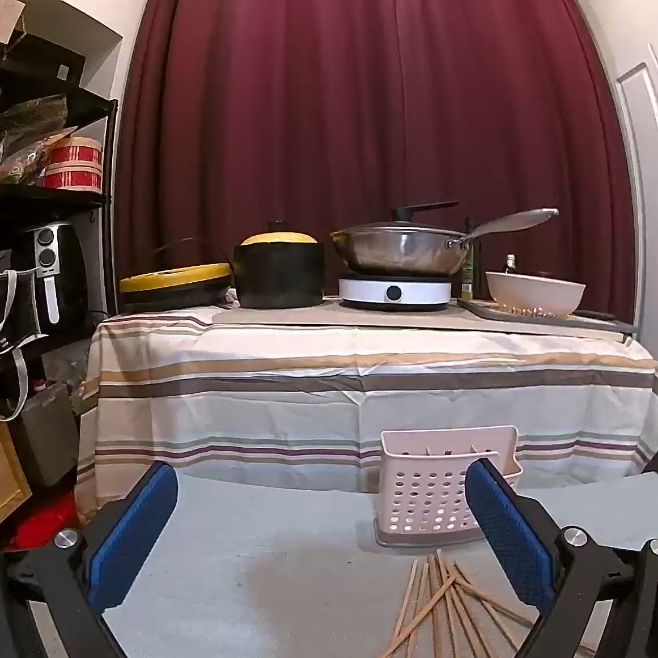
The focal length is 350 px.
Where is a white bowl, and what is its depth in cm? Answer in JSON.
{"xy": [512, 290], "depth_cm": 61.9}
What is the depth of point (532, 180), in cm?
86.5
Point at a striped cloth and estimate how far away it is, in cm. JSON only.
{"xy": [263, 405], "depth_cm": 63.1}
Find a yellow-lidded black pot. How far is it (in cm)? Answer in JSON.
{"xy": [279, 270], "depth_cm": 73.9}
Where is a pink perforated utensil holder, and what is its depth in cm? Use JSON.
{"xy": [423, 510], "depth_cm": 40.2}
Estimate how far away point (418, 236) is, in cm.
61.0
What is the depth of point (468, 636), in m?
0.262
